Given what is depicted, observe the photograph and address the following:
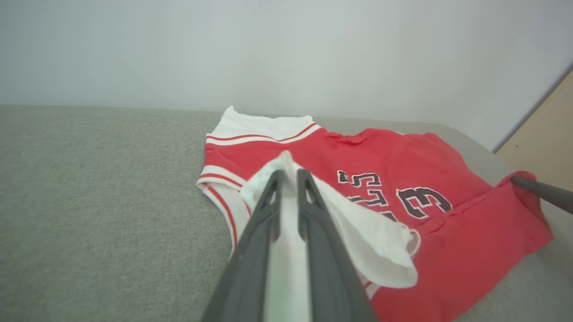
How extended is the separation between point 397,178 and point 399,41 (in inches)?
17.40

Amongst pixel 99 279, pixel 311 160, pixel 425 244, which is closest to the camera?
pixel 99 279

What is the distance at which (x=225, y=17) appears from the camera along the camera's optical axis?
0.387m

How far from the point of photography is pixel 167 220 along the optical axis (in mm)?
174

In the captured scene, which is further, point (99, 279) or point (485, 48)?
point (485, 48)

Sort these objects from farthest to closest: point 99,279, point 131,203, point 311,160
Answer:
1. point 311,160
2. point 131,203
3. point 99,279

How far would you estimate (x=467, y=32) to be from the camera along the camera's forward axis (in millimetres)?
578

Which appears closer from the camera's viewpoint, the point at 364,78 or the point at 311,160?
the point at 311,160

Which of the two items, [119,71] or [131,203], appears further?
[119,71]

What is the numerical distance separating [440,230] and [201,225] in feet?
0.783

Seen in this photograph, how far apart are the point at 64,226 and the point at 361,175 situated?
278 millimetres

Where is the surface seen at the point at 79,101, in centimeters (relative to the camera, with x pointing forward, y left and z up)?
(38.8, 39.1, 13.2)

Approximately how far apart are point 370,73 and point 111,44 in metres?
0.559

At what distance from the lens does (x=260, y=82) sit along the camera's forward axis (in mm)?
484

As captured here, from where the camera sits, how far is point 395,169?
0.955 ft

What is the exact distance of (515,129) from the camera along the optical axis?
1029 millimetres

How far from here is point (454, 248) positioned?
22.2cm

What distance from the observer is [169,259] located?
15.3 centimetres

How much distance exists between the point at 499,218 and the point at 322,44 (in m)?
0.443

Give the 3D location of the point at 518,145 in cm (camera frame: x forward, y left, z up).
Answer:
(105.3, -116.5, 13.4)

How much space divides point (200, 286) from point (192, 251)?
0.027 meters

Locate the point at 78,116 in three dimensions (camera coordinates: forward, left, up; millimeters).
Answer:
(256, 259, 68)

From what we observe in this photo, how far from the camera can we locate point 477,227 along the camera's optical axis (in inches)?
9.78
